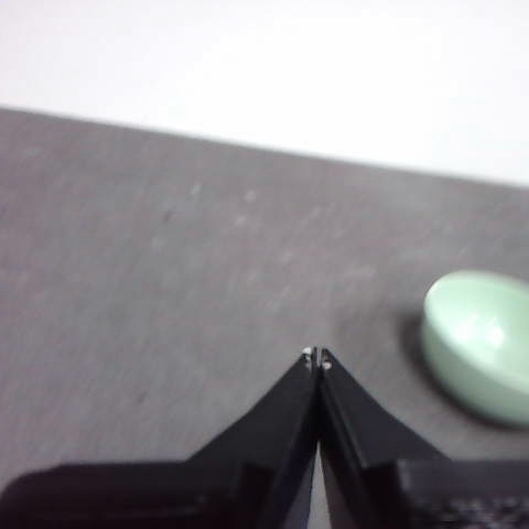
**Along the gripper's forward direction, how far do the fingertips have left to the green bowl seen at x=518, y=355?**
The green bowl seen at x=518, y=355: 24.7cm.

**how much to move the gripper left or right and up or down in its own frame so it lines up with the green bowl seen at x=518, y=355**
Go 16.6cm right and 14.3cm down.

